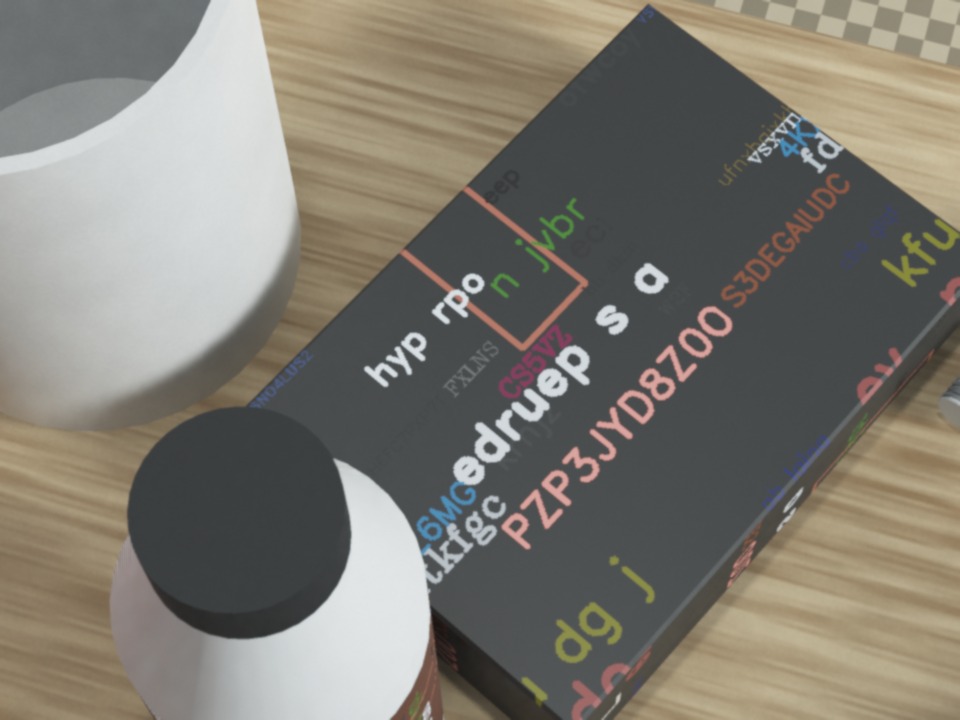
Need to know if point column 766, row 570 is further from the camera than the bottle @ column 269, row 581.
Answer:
yes
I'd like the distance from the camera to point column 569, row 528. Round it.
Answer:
16 inches
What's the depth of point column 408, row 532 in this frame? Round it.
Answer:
13 inches
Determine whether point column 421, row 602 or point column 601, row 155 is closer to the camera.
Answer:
point column 421, row 602
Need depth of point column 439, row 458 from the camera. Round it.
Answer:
16 inches
